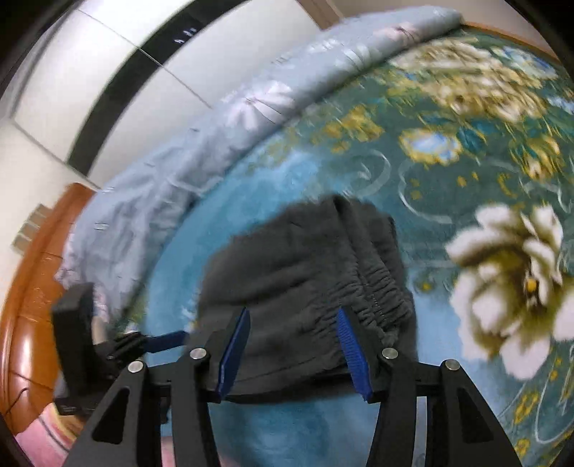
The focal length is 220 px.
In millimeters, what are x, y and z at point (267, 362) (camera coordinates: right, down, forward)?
(-19, 86, 159)

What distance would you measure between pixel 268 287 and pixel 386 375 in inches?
5.07

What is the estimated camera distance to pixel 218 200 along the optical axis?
1.608 ft

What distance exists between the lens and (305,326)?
0.510 feet

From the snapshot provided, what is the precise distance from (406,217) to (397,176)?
6.1cm

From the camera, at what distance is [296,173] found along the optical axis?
1.163 ft

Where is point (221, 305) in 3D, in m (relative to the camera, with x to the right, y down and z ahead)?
(-0.068, 0.051, 0.207)

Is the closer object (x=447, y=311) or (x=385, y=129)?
(x=447, y=311)

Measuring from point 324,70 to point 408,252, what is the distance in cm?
46.5

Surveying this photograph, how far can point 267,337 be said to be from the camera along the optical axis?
163 millimetres

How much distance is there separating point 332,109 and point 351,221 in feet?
1.130

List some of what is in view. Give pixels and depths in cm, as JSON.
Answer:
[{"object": "pale grey-blue quilt", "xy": [222, 118], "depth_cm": 48.6}, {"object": "gathered waistband", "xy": [372, 294], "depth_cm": 14.8}]

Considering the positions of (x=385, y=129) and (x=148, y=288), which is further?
(x=148, y=288)

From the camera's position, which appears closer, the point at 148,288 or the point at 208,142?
the point at 208,142

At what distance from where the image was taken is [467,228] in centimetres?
16.0

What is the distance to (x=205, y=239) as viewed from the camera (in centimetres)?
44.7

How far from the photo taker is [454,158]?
0.628ft

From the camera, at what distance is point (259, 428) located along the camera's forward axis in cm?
19.7
